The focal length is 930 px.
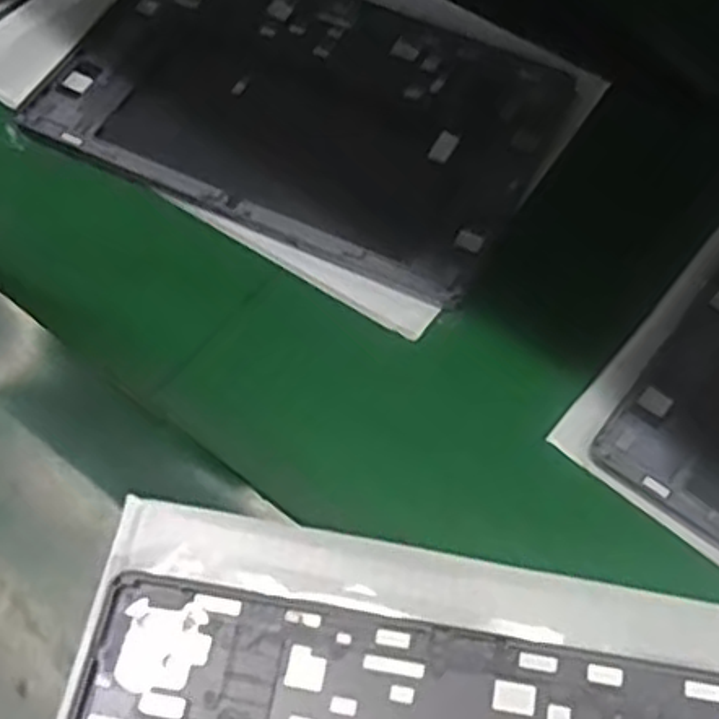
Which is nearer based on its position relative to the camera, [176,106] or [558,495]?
[558,495]

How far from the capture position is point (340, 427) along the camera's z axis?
16.36 inches

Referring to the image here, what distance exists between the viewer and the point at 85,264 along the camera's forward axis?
0.437m

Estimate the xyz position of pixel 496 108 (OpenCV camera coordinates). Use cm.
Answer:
(7.4, -13.6, 49.6)

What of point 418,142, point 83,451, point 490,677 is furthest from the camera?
point 418,142

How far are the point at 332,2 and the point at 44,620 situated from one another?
1.220 ft

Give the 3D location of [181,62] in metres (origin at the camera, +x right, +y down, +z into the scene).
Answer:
(-0.098, -0.164, 0.515)

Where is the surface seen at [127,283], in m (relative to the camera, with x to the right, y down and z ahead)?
(-0.107, -0.035, 0.435)

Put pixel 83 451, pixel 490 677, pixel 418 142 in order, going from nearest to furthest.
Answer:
pixel 490 677, pixel 83 451, pixel 418 142

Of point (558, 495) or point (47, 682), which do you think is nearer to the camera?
point (47, 682)

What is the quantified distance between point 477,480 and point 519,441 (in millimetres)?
25

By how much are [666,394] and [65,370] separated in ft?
0.859

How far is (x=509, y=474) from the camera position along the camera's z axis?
403 millimetres

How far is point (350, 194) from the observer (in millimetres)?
470

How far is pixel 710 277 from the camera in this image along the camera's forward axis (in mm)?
437

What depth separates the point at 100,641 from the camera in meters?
0.354

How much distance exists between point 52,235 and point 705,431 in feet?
1.024

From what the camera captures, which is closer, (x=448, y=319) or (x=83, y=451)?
(x=83, y=451)

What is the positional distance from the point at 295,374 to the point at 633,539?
0.163 meters

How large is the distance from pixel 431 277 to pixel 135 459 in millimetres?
160

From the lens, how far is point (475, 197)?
0.465 metres

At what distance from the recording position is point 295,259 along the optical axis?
443 mm

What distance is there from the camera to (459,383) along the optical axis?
0.420 m
